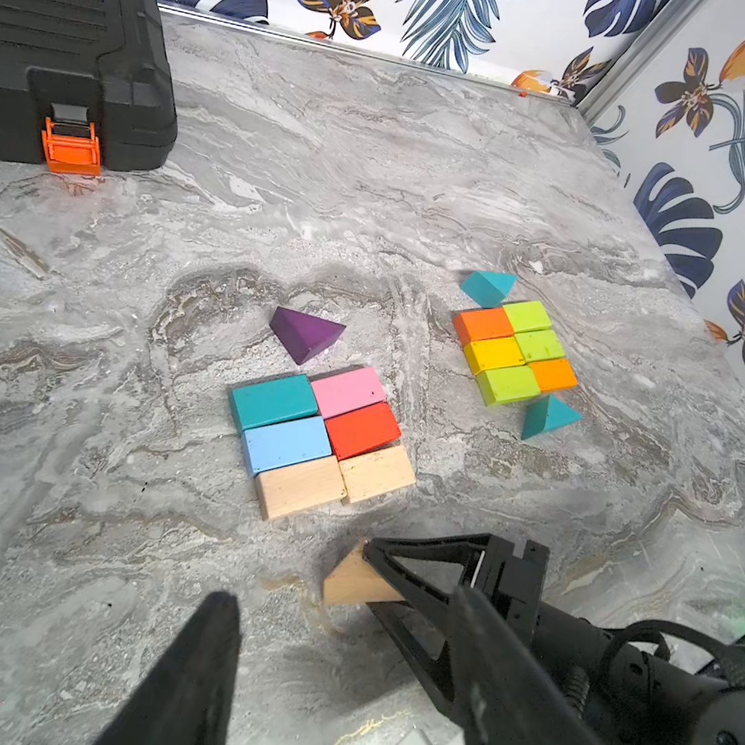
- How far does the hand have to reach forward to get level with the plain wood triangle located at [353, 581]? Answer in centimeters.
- 14.3 cm.
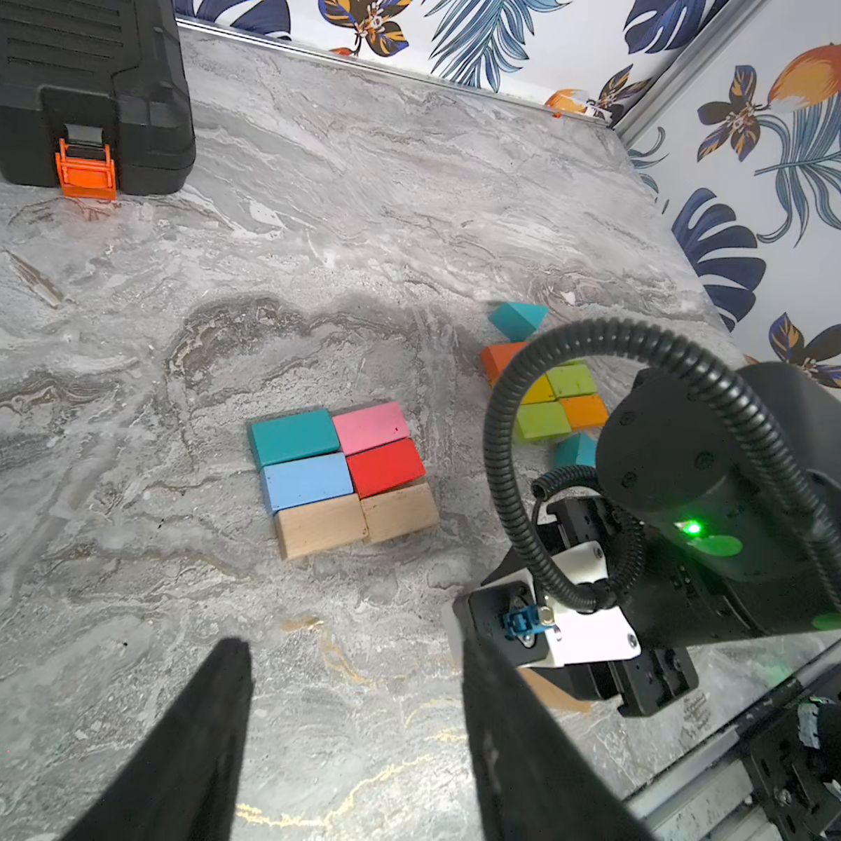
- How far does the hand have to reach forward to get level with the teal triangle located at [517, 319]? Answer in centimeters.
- 38.4 cm.
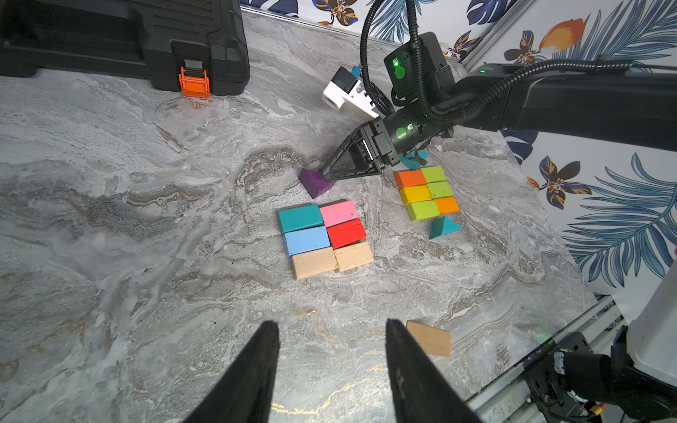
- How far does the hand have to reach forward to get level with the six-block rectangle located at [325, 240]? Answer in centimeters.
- 21.0 cm.
